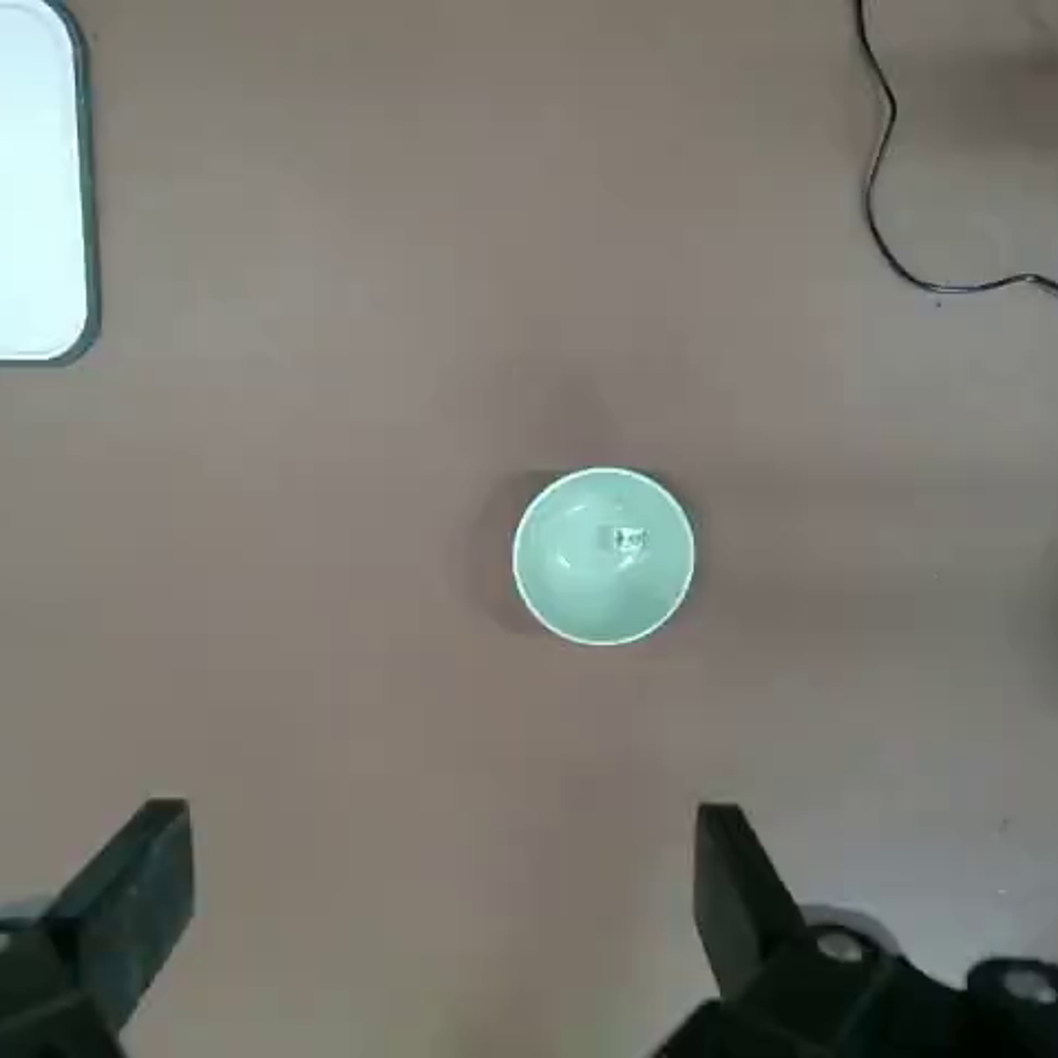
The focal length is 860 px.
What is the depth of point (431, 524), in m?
0.623
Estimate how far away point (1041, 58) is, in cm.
56.3
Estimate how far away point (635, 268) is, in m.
0.591
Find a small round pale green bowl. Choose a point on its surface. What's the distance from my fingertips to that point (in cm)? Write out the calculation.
Where the fingertips would meet: pixel (448, 818), depth ≈ 15.6 cm
Small round pale green bowl: pixel (606, 548), depth ≈ 61.2 cm
Ahead = object depth − fingertip depth = 61.2 − 15.6 = 45.6 cm
Right of the fingertips ≈ 8.8 cm
Down from the fingertips ≈ -4.4 cm
Distance = √(ahead² + right² + down²) = √(45.6² + 8.8² + (-4.4)²) = 46.6 cm
